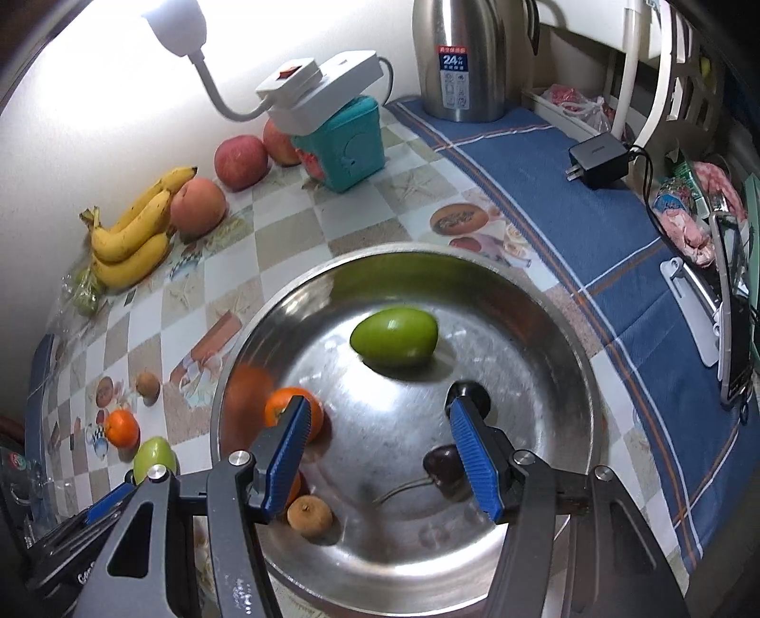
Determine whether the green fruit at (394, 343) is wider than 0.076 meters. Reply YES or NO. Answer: NO.
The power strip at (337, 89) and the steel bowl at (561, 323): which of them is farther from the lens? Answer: The power strip.
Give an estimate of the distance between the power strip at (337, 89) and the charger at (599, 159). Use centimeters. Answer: 26.5 centimeters.
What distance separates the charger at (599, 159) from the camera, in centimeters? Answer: 19.9 centimeters.
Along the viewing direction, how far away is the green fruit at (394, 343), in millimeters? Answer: 167 millimeters.
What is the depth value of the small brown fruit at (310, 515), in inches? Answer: 5.4 inches.
